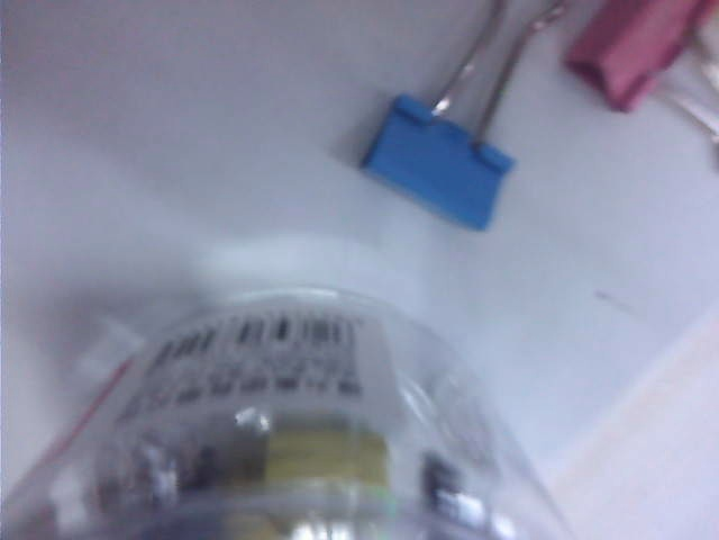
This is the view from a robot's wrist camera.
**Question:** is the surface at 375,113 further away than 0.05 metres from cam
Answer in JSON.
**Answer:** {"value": true}

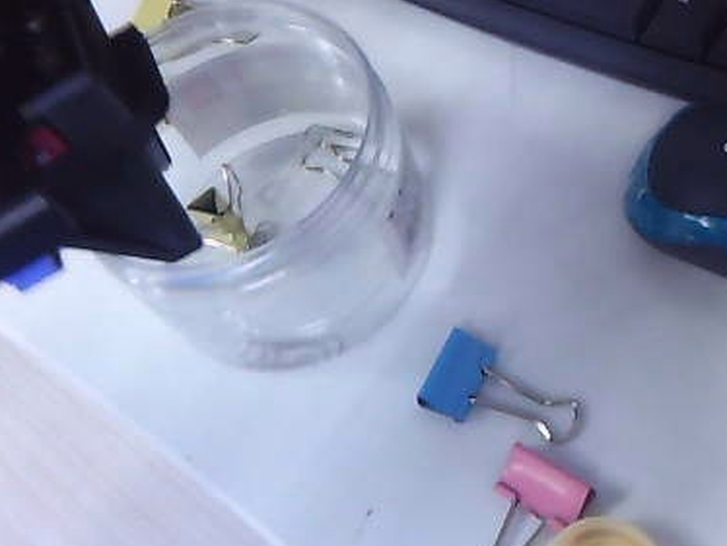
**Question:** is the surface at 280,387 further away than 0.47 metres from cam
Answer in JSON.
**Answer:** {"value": false}

